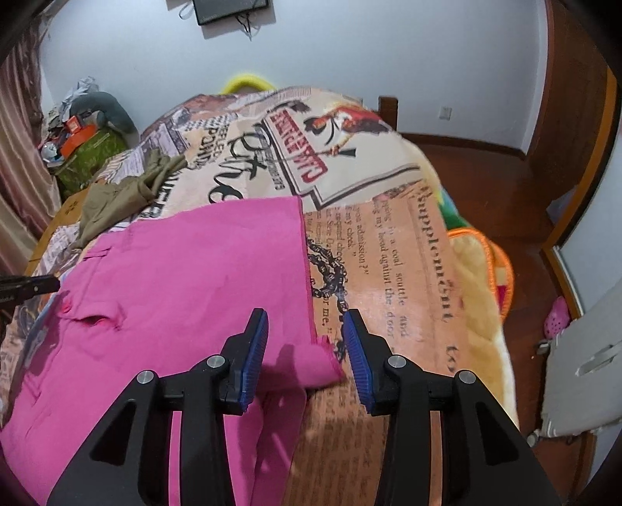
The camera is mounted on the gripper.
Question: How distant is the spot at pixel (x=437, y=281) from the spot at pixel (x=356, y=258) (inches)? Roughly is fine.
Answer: 3

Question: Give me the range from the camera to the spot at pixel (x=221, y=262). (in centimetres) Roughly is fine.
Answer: 22

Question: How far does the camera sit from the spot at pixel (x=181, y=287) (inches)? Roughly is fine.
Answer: 8

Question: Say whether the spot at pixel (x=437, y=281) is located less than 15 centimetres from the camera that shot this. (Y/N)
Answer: N.

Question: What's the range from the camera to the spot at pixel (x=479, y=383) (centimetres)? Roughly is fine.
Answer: 6

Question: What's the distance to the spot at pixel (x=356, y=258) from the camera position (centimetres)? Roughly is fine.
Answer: 23

